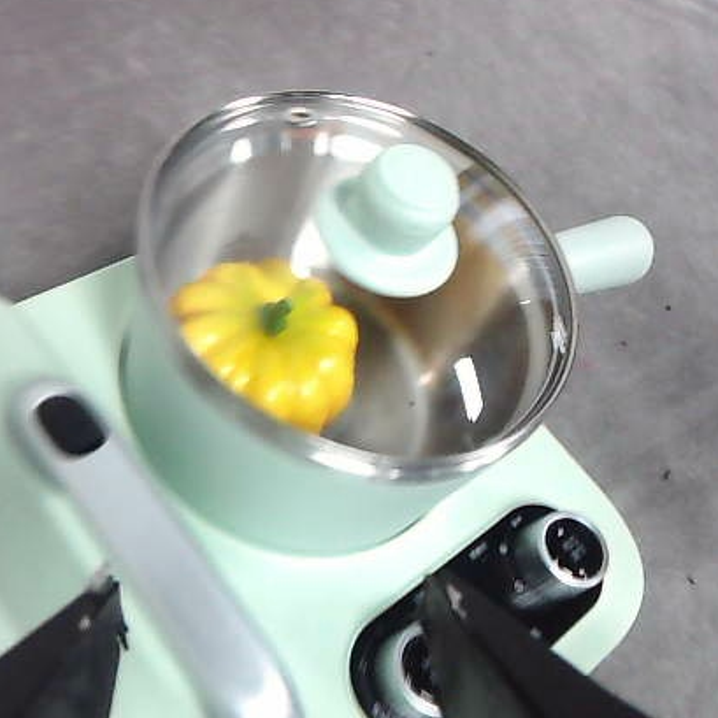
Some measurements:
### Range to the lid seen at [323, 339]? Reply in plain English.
The lid seen at [323, 339] is at a depth of 310mm.

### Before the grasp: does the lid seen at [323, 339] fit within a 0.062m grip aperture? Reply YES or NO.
NO

